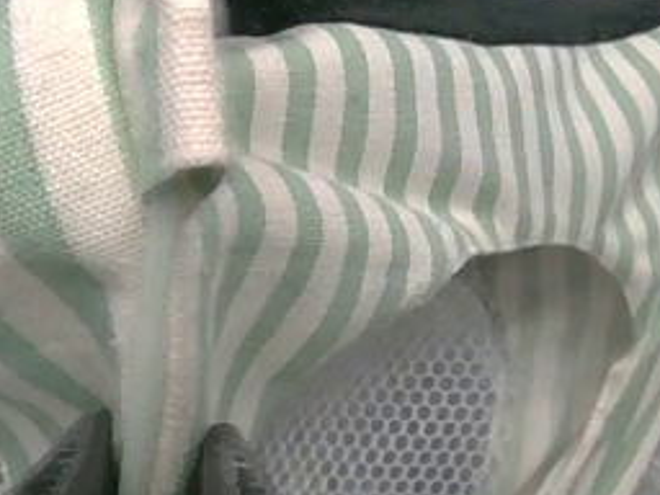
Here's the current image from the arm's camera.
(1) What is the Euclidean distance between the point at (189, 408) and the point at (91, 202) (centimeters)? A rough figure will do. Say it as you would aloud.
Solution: three centimetres
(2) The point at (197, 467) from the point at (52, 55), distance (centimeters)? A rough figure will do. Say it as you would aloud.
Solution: six centimetres
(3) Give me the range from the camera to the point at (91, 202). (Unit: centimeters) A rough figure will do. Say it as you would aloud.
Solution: eleven centimetres
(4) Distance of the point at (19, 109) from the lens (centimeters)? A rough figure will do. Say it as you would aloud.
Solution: eleven centimetres
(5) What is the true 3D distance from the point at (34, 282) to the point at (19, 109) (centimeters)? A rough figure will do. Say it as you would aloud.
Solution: two centimetres
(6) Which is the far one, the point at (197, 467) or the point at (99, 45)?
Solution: the point at (197, 467)
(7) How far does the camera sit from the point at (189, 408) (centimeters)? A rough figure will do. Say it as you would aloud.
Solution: thirteen centimetres
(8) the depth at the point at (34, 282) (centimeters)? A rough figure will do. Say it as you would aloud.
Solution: twelve centimetres
